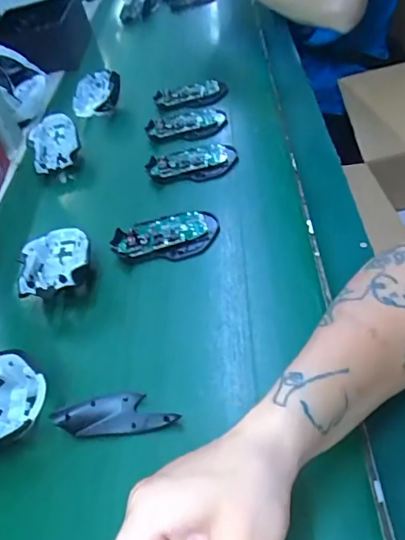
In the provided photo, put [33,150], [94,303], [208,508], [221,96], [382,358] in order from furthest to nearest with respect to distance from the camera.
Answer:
1. [221,96]
2. [33,150]
3. [94,303]
4. [382,358]
5. [208,508]

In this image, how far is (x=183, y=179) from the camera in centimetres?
58.7

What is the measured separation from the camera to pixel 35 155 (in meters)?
0.655

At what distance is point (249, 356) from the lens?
1.292 ft

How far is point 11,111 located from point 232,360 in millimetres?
584

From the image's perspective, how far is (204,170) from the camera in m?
0.592

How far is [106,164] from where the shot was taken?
2.274 ft

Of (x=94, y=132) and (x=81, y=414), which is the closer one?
(x=81, y=414)

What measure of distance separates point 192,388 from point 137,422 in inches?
2.05

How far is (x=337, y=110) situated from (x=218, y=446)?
886 mm

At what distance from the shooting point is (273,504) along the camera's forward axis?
0.217m

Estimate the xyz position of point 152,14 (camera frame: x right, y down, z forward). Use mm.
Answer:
(-115, -588, 1071)

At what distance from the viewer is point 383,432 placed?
32.1 cm

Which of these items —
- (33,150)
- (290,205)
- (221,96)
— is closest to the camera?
(290,205)

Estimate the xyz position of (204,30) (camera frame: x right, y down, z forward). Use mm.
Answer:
(3, -527, 1027)

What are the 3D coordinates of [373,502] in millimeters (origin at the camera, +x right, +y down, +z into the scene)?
(112, 153, 302)

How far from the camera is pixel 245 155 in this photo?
1.999 ft

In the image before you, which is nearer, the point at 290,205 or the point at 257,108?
the point at 290,205

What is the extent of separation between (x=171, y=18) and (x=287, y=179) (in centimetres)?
70.9

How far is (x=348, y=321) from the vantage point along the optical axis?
0.989 feet

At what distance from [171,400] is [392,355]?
0.174 meters

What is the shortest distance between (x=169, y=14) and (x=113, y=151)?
21.33 inches

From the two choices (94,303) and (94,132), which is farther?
(94,132)
